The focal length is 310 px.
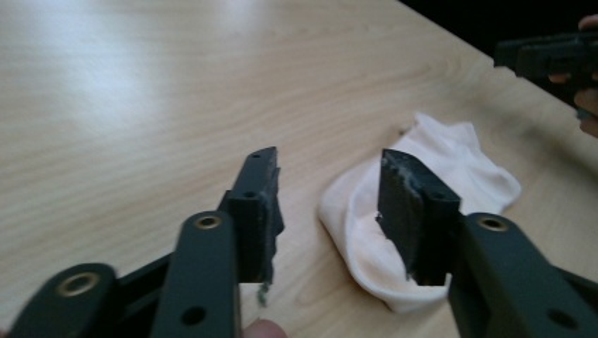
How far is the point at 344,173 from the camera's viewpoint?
194 mm

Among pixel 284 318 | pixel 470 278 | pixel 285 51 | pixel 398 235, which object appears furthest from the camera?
pixel 285 51

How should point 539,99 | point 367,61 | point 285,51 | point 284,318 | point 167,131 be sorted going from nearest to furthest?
point 284,318, point 167,131, point 285,51, point 367,61, point 539,99

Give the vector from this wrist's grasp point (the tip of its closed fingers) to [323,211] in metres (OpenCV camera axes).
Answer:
(0.003, 0.017, 0.052)

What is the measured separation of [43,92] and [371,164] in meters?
0.196

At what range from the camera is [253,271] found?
0.256ft

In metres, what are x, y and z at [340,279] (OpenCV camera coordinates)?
(0.020, 0.052, 0.142)

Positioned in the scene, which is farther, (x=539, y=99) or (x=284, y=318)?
(x=539, y=99)

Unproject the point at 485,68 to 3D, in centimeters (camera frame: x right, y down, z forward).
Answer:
(28.8, -15.3, 46.3)

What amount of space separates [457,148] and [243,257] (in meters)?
0.210

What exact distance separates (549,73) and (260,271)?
1.011 feet

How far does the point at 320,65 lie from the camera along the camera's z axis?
0.292 metres

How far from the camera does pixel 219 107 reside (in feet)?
0.663

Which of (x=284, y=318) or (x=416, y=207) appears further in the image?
(x=284, y=318)

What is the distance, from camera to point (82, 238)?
119mm

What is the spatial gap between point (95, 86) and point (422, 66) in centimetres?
34.8

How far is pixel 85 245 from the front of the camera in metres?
0.118

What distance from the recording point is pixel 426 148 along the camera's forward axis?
226 mm

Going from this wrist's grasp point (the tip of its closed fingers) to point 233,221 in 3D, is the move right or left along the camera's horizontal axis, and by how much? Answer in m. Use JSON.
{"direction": "left", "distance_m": 0.026}

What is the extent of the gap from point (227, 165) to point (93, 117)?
0.076 meters

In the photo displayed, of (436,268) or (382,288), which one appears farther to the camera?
(382,288)

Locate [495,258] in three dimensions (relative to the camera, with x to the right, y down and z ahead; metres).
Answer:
(0.038, 0.017, 0.058)

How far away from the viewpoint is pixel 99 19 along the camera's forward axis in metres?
0.232

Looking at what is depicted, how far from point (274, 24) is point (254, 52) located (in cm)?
8.0

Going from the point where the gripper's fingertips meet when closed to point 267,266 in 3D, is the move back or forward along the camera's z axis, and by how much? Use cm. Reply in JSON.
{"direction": "back", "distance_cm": 3.2}

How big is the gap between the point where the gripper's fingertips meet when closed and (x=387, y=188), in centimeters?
2.3

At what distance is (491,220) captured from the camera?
0.226 feet
